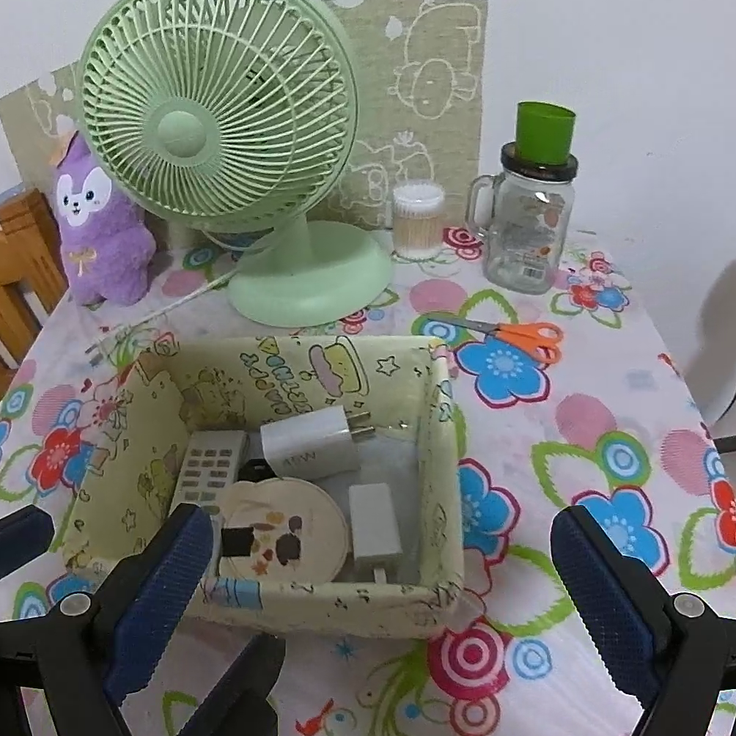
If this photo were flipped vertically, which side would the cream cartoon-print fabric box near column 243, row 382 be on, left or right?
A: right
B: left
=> B
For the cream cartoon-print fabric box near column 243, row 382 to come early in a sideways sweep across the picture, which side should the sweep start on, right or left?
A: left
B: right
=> A
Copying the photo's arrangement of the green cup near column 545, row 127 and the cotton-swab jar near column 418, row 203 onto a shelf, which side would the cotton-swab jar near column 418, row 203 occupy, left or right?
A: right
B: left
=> B
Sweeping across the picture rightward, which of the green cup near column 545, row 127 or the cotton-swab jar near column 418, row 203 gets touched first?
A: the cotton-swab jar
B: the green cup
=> A
